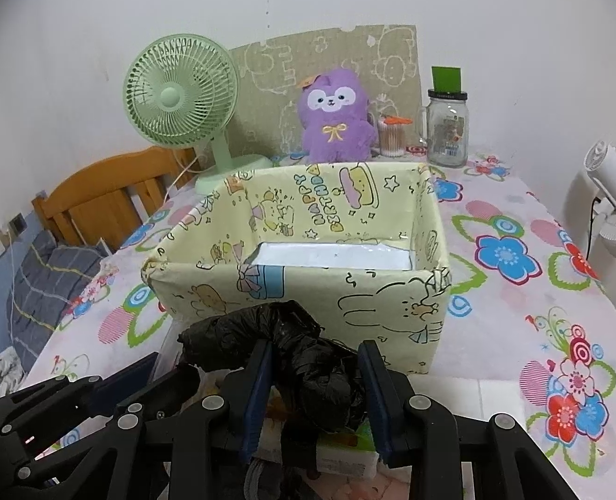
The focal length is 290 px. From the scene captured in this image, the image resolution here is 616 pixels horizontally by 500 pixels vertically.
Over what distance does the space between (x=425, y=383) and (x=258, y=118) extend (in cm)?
62.5

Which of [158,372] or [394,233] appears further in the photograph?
[394,233]

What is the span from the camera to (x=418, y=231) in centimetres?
20.6

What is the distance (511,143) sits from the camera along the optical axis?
511 millimetres

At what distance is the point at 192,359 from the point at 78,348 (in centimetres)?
26.7

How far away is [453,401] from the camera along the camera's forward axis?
137 millimetres

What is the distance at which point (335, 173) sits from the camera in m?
0.26

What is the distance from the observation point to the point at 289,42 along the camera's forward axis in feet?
1.61

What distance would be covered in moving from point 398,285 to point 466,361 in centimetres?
11.0

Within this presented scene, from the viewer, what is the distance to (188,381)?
0.13m

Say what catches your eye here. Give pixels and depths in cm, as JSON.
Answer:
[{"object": "open yellow cartoon-print box", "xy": [365, 311], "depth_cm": 14.1}, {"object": "purple plush toy", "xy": [335, 115], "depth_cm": 47.2}, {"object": "cotton-swab tub", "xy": [393, 136], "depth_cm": 50.4}]

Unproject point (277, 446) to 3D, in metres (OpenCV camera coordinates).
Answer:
(-0.015, 0.093, 0.114)

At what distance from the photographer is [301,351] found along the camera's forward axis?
106 mm

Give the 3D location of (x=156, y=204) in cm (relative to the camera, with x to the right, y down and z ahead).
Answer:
(-44.6, -14.2, 75.7)

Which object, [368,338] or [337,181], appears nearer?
[368,338]

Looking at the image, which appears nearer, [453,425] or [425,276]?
[453,425]

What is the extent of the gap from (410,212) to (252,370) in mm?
212

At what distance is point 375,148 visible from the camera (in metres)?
0.54
